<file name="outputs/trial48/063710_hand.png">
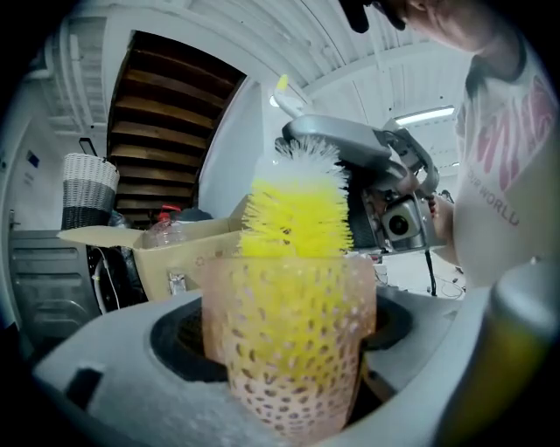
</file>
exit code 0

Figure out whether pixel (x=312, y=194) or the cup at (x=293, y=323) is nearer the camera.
The cup at (x=293, y=323)
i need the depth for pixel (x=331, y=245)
Approximately 6.9 centimeters
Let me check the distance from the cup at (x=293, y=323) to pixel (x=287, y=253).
Approximately 3.2 centimeters
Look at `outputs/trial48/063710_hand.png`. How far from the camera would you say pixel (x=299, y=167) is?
Approximately 7.3 centimeters
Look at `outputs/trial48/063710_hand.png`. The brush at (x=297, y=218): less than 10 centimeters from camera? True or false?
True
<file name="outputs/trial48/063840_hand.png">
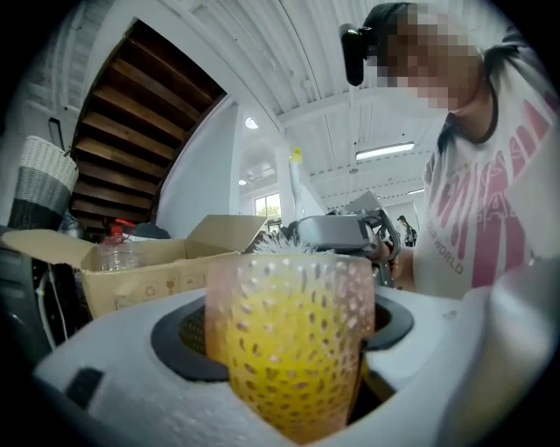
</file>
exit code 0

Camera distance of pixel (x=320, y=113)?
Approximately 138.7 centimeters
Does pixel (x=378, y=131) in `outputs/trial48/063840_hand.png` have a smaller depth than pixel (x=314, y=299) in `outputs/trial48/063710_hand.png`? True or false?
False
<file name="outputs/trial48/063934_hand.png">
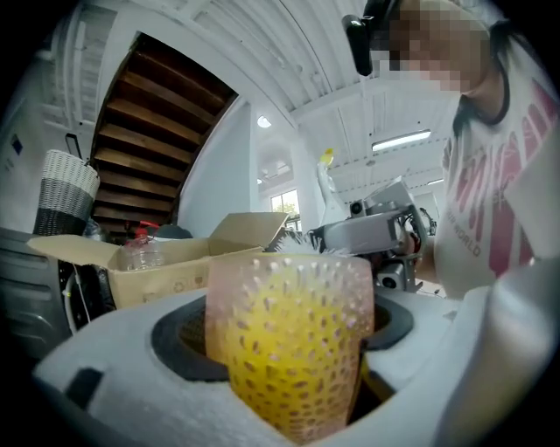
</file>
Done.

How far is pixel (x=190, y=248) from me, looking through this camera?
Approximately 74.9 centimeters
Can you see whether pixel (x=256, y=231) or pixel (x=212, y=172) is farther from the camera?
Pixel (x=212, y=172)
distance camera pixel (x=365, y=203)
Approximately 17.2 centimeters
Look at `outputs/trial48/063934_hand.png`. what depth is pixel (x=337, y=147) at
Approximately 231.2 centimeters
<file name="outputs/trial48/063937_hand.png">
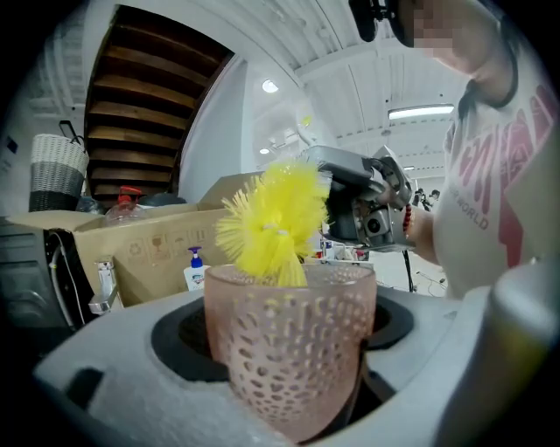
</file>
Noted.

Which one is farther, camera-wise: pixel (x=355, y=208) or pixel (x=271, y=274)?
Pixel (x=355, y=208)
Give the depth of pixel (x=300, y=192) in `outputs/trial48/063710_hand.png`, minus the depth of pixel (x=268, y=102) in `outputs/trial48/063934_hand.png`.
-109.9 centimeters
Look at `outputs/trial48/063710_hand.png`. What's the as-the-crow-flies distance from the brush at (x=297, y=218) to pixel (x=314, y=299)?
Approximately 4.0 centimeters
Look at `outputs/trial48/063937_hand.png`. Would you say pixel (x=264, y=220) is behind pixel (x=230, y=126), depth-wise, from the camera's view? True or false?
False
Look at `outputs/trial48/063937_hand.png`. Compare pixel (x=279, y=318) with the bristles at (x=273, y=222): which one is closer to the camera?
Pixel (x=279, y=318)
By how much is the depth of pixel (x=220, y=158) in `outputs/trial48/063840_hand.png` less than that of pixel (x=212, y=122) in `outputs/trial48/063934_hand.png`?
17.8 centimeters
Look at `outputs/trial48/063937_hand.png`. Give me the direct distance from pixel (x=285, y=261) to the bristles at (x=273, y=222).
Approximately 2.3 centimeters
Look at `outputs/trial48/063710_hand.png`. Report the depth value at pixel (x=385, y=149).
Approximately 7.5 centimeters
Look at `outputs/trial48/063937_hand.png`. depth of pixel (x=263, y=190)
Approximately 7.9 centimeters
